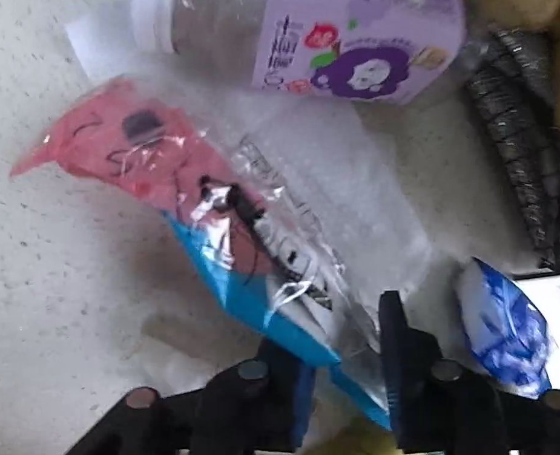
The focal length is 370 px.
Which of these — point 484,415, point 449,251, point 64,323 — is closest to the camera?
point 484,415

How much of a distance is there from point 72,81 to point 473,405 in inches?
6.62

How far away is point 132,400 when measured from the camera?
7.3 cm

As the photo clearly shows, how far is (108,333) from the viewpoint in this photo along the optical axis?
4.74 inches

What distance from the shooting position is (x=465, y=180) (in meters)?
0.162

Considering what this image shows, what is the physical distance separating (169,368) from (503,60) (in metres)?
0.175

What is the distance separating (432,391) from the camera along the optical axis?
7.2 centimetres

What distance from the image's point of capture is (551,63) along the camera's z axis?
0.346 feet

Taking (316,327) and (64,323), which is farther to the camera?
(64,323)

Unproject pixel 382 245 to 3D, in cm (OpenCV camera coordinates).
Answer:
(4.2, 0.8, 14.8)

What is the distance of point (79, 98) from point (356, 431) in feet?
0.552

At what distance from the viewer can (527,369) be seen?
13.2 centimetres

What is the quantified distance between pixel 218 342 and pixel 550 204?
0.150m

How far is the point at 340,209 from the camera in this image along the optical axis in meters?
0.145

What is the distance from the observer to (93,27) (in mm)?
130

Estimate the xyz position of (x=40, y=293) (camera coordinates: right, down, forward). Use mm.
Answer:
(-90, 25, 116)

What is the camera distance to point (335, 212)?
0.475 feet

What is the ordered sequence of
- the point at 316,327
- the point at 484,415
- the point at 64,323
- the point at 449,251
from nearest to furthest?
the point at 484,415 < the point at 316,327 < the point at 64,323 < the point at 449,251

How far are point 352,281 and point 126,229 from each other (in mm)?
87

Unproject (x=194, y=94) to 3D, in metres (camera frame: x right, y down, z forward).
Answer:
(-0.034, -0.050, 0.135)

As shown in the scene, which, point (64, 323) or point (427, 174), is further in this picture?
point (427, 174)

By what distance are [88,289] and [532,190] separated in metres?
0.186

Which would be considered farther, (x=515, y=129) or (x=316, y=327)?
(x=515, y=129)
